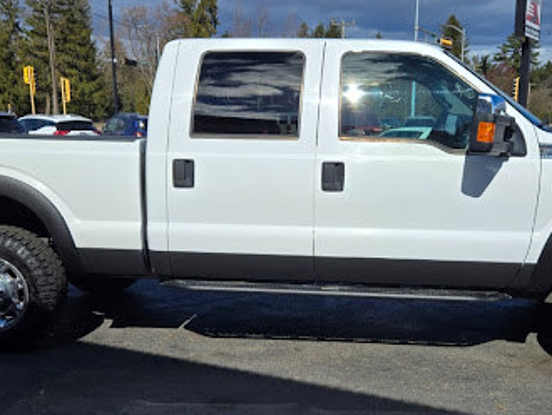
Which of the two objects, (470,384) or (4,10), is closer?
(470,384)

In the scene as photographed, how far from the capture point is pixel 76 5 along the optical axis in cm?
7352

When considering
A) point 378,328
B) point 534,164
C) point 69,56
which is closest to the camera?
point 534,164

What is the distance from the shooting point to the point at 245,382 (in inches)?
175

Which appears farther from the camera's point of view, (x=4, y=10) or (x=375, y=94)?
(x=4, y=10)

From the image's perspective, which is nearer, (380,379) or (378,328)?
(380,379)

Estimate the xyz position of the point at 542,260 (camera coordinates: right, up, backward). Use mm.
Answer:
(1698, -334, -4464)

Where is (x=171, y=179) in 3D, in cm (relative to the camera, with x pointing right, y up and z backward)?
(-68, 18, -472)

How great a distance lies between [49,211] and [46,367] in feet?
3.40

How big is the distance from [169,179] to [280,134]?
78 centimetres

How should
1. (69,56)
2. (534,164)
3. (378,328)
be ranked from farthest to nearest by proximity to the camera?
1. (69,56)
2. (378,328)
3. (534,164)

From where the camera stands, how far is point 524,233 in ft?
14.6

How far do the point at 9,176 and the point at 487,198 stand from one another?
124 inches

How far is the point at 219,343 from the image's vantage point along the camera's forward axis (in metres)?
5.29

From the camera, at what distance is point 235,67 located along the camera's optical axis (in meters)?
4.83

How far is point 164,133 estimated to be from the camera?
476 centimetres

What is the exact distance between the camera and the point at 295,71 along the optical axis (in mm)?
4726

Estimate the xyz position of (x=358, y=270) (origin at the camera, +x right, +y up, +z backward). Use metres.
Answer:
(0.54, -0.41, -4.62)

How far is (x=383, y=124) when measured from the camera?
4.60 m

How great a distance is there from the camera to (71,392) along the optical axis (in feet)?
14.1

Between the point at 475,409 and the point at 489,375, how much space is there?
2.09ft

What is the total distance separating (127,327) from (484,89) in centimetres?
330

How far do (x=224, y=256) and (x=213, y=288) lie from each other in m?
0.23
